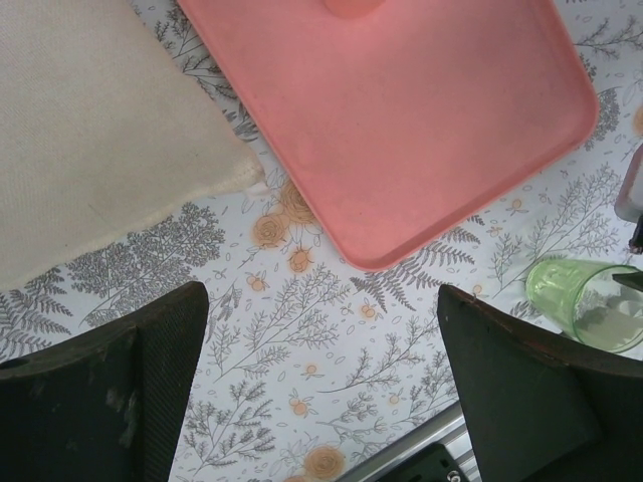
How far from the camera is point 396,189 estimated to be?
0.357m

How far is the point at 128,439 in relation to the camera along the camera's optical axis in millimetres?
89

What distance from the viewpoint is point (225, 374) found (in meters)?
0.376

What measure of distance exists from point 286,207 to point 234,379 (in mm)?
172

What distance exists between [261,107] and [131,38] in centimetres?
12.1

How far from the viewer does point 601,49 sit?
35.4 centimetres

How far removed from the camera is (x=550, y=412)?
0.074 metres

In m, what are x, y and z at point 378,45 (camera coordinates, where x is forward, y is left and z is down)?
(0.338, -0.052, -0.169)

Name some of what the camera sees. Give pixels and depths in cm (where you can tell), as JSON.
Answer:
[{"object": "tray", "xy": [403, 122], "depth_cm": 34.9}, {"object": "green glass", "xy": [578, 301]}]

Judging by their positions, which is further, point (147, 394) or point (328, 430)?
point (328, 430)

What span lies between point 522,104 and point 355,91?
0.505ft

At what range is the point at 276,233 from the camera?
359 millimetres

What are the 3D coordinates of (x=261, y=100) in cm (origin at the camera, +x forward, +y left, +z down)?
(33.8, 4.8, -12.1)

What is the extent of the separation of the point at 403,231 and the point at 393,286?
54 mm

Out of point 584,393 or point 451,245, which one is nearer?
point 584,393

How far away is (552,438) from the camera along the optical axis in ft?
0.243

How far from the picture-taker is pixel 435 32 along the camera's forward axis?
0.339 metres

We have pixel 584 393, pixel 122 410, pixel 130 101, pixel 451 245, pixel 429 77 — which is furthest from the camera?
pixel 451 245
